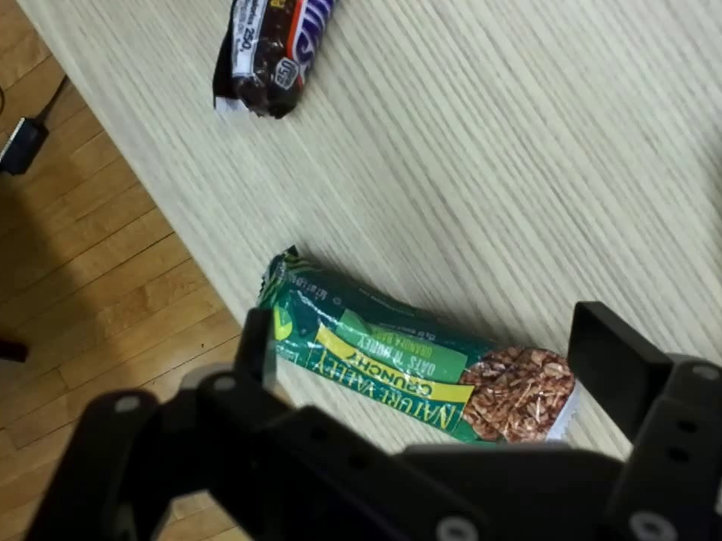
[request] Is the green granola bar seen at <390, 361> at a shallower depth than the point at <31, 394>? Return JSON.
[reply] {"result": true}
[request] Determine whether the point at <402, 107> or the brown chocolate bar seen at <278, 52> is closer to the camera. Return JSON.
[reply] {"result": "brown chocolate bar seen at <278, 52>"}
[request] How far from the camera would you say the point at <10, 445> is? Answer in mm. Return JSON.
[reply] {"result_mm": 1083}
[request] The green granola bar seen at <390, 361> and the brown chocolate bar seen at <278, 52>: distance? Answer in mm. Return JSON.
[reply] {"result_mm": 129}
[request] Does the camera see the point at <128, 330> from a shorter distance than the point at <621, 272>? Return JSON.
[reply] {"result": false}
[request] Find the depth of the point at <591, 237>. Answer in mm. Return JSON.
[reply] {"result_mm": 238}
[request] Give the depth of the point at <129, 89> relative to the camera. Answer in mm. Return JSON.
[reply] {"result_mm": 254}
